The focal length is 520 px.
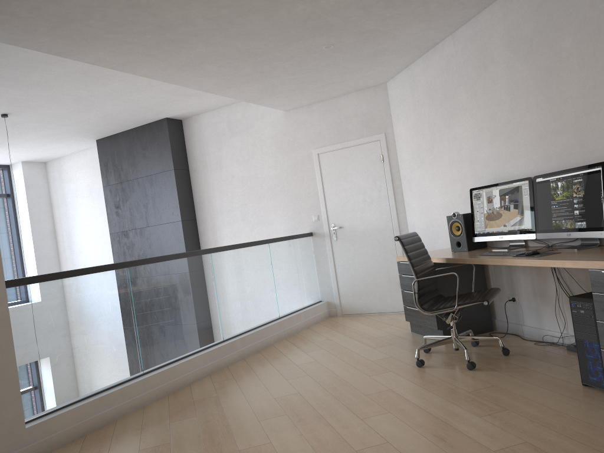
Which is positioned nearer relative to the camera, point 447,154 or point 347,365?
point 347,365

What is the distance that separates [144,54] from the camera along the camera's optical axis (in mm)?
4145

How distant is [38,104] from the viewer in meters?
5.97

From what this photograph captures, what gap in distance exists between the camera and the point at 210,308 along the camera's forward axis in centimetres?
488

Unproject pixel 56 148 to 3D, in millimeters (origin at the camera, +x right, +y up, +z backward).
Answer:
(-3889, 1240, -8301)

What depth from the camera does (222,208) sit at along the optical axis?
741 centimetres

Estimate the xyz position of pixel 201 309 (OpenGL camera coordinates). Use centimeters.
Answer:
(-92, -75, -476)

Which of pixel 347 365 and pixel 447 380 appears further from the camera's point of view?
pixel 347 365

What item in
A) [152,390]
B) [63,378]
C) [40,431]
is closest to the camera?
[40,431]

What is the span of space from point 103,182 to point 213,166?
6.38 feet

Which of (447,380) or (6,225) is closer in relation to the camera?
(447,380)

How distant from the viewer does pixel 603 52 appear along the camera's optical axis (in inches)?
127

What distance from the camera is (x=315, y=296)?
6623mm

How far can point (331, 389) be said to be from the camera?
3.68 metres

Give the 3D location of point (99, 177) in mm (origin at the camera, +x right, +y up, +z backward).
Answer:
(-3337, 801, -8615)

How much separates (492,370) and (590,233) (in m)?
1.11

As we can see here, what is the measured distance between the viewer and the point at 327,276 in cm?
665

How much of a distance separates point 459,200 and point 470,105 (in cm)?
91

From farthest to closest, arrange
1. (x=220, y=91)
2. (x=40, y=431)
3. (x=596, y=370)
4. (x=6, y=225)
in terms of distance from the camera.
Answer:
(x=6, y=225)
(x=220, y=91)
(x=40, y=431)
(x=596, y=370)

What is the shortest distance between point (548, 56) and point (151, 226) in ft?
18.8

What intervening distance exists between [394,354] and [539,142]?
6.62 ft

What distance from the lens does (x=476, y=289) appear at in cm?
463

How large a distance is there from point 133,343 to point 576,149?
3.51 metres
